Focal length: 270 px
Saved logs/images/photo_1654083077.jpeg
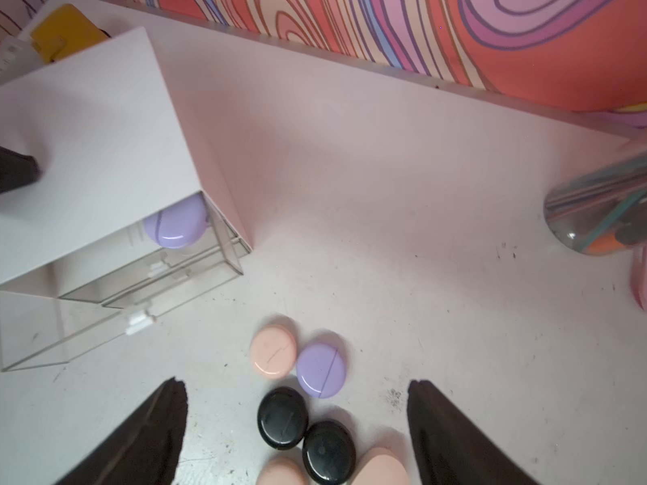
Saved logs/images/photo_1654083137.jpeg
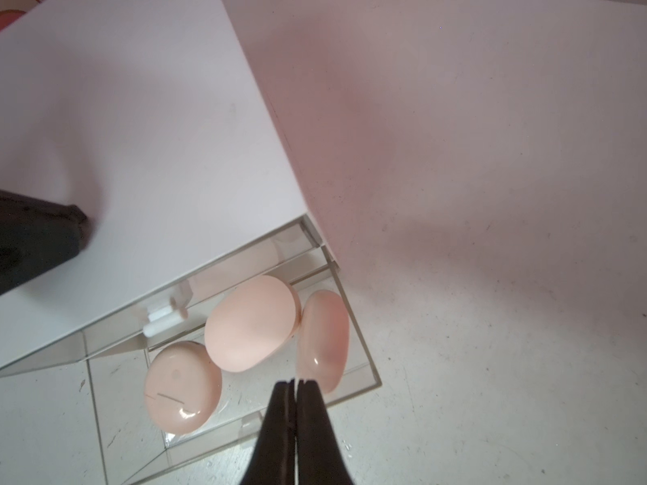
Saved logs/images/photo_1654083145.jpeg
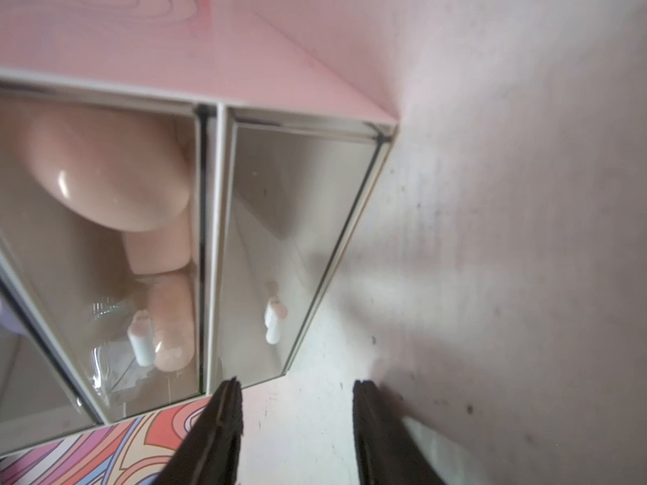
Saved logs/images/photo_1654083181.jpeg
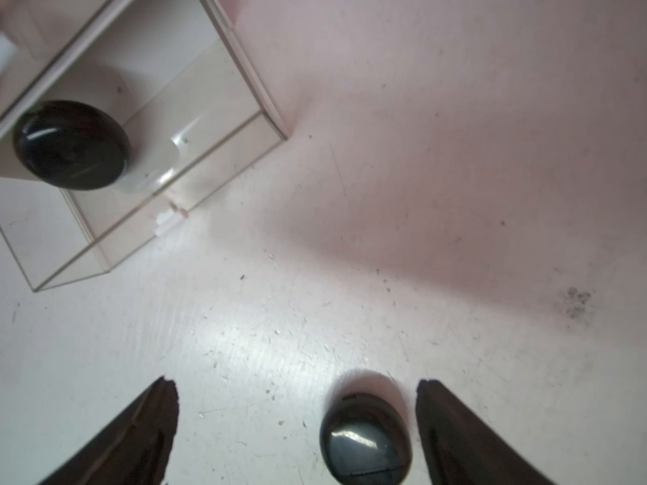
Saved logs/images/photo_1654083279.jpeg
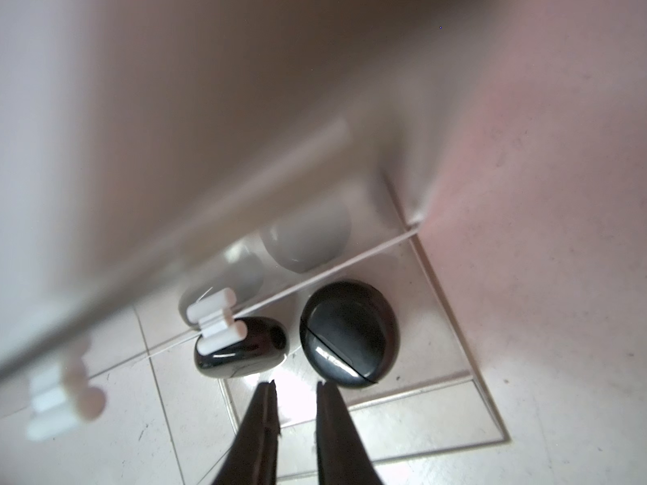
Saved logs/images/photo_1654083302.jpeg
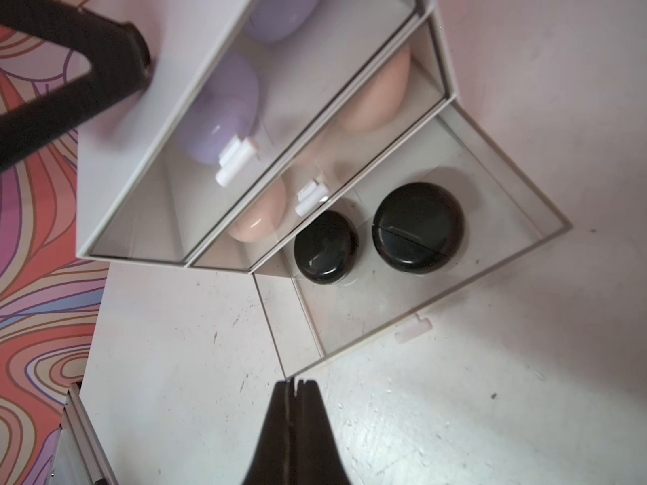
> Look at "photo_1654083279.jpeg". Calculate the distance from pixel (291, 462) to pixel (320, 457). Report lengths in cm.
Approximately 11.3cm
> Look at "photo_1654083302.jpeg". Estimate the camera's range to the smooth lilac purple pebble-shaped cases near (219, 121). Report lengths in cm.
Approximately 10.0cm
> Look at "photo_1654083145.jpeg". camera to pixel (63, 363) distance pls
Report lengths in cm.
Approximately 8.7cm
